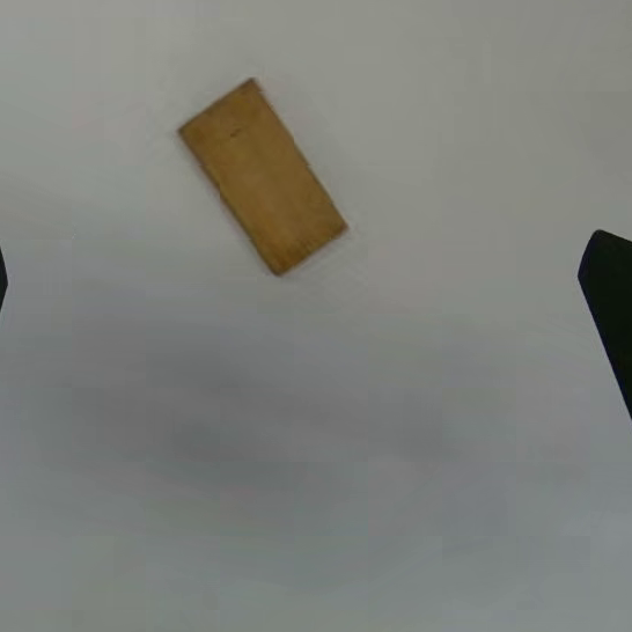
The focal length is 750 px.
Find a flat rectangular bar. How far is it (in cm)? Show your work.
Location: (262, 174)
Edges: (213, 102), (314, 252)
Apparent size = sqrt((314 - 213)^2 + (252 - 102)^2) = 181 px
Physical size ≈ 6.5 cm
Depth = focal length * physical size / apparent size = 750 * 6.5 / 181 = 26.9 cm
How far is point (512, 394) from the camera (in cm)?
31.2
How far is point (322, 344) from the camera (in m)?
0.300
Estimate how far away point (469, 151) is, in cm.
29.9
